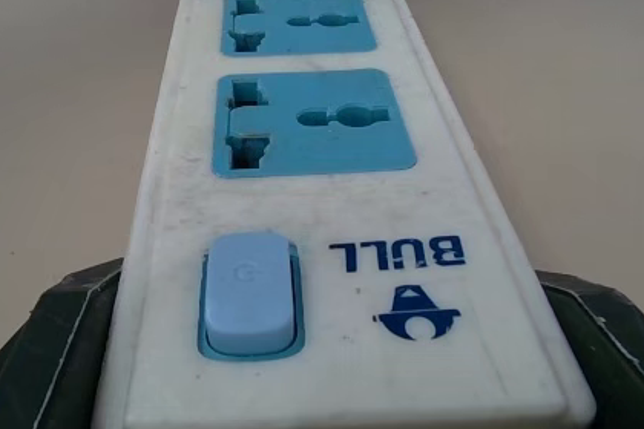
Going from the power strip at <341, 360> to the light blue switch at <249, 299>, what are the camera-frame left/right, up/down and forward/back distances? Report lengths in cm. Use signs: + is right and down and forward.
-1.0, -0.7, +0.3
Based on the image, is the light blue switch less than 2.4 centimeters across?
yes
